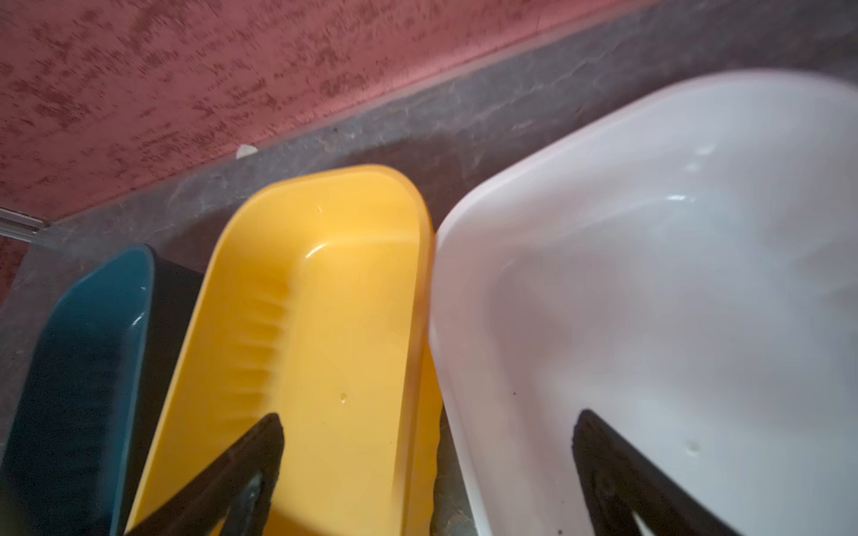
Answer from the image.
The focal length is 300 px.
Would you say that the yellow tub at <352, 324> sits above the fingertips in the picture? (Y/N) Y
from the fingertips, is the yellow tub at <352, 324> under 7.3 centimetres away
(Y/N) N
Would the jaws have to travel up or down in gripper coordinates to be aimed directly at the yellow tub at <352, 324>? down
